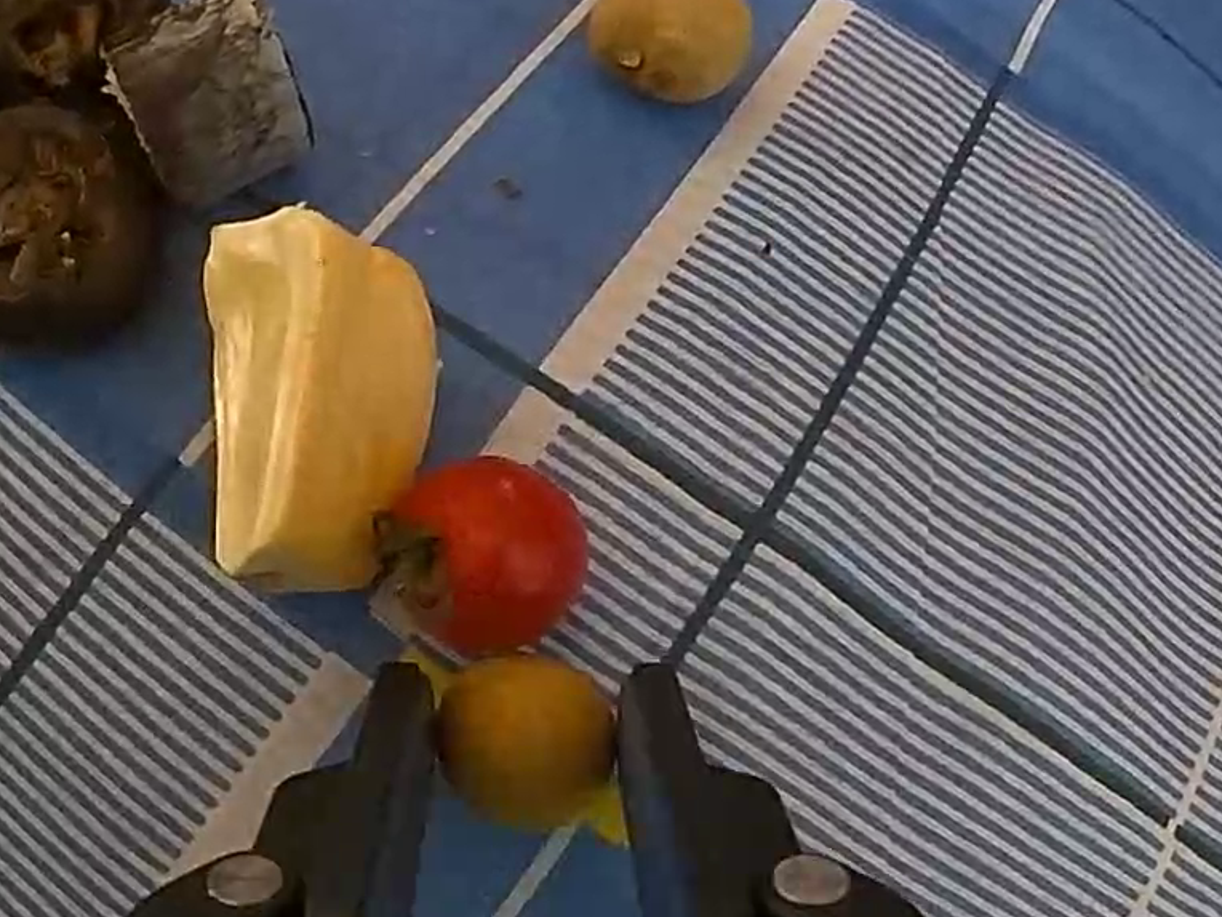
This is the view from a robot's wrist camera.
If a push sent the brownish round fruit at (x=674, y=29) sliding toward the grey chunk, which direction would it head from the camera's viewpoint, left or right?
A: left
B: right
A
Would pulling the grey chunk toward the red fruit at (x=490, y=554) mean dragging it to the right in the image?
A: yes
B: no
A
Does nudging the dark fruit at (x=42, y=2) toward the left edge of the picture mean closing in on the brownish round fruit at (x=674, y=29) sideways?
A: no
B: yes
A
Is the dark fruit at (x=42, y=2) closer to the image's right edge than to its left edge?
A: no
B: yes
A
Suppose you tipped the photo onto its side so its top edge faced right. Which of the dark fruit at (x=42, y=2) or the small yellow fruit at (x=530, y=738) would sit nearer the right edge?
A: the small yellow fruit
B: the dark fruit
B
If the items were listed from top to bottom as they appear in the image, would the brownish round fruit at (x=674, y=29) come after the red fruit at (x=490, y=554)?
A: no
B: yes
A
